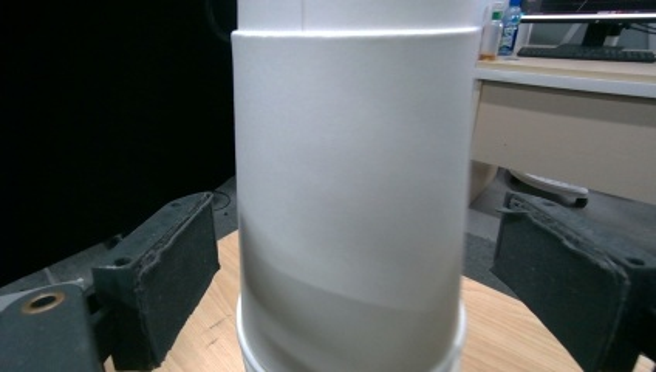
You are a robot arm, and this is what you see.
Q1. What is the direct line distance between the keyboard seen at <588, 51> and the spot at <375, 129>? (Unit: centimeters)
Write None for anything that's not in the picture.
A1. 170.8

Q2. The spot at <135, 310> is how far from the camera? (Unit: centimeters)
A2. 6.3

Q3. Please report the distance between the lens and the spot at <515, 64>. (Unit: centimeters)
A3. 127.9

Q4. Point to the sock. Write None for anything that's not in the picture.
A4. None

